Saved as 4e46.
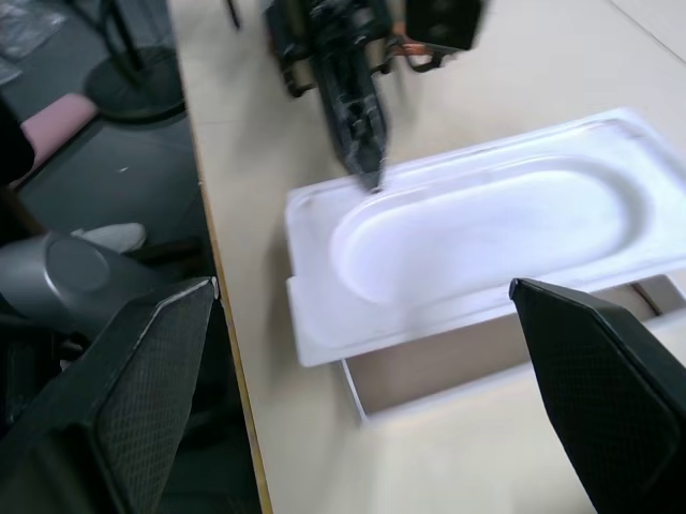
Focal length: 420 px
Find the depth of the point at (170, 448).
The distance from the camera to the point at (170, 448) is 7.3 cm.
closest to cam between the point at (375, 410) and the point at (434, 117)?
Of the point at (375, 410) and the point at (434, 117), the one in front from the camera's view is the point at (375, 410).
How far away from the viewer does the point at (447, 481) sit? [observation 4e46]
By my estimate, the point at (447, 481) is 17.7 cm from the camera.
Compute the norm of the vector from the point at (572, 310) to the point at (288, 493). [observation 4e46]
The segment joining the point at (572, 310) and the point at (288, 493) has a length of 15.4 cm.
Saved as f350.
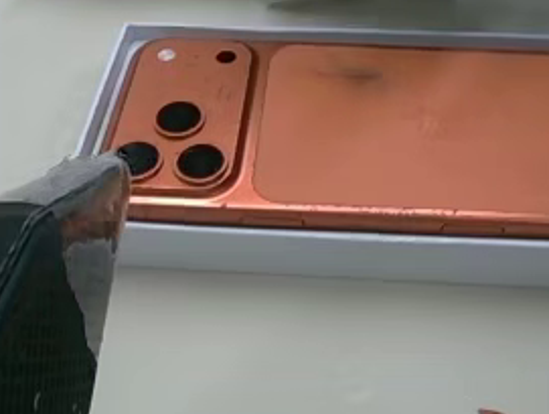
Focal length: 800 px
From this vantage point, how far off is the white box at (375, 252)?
The distance between the lens and the white box at (375, 252) is 23.0 cm.
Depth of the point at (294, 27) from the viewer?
Relative to the camera, the point at (294, 27) sits at a depth of 31.2 cm.
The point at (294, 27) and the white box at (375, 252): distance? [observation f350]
Taking depth into account, the point at (294, 27) and the white box at (375, 252) are 11.9 cm apart.
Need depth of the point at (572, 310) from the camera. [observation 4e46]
The camera sees the point at (572, 310) at a depth of 7.7 cm.
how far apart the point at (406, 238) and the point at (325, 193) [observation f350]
The point at (406, 238) and the point at (325, 193) sit about 2.8 cm from each other.
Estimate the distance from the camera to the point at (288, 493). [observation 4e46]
By my estimate, the point at (288, 493) is 18.1 cm from the camera.
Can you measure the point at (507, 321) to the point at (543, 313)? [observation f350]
Going straight from the point at (507, 321) to the point at (543, 313) covers 1.1 cm.
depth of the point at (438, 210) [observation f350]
The point at (438, 210) is at a depth of 23.2 cm.
